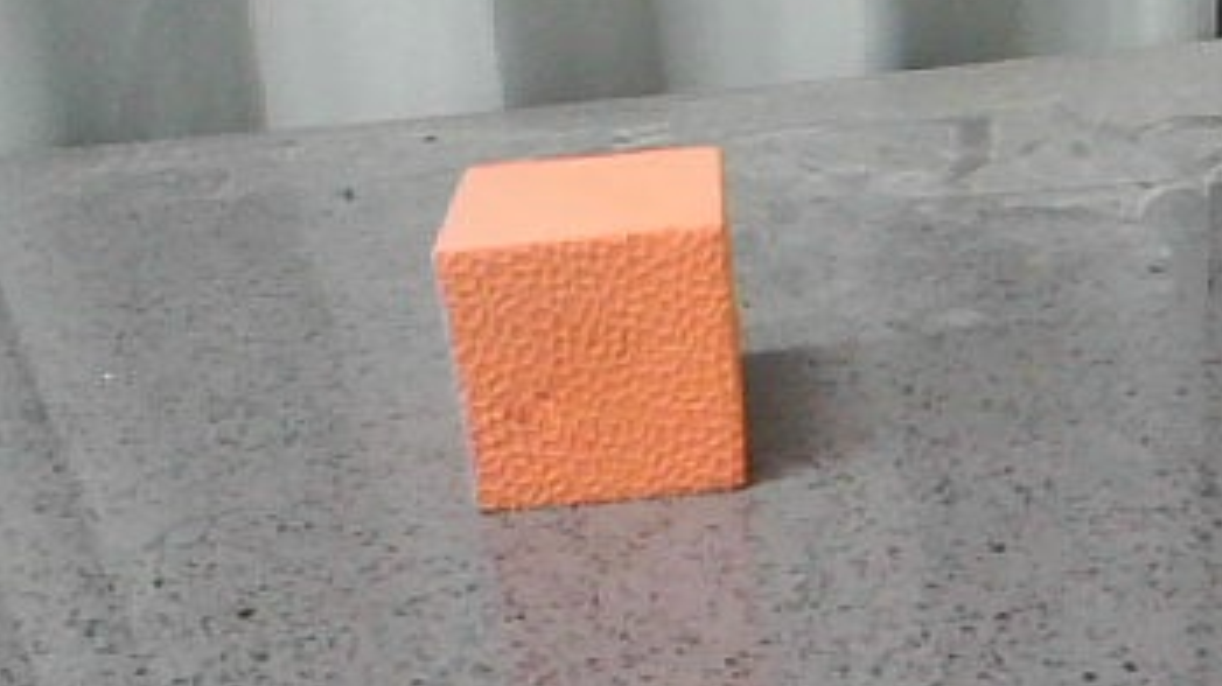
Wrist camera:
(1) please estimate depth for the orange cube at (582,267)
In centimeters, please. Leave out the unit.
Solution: 34.9
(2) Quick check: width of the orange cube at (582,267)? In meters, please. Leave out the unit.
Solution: 0.058
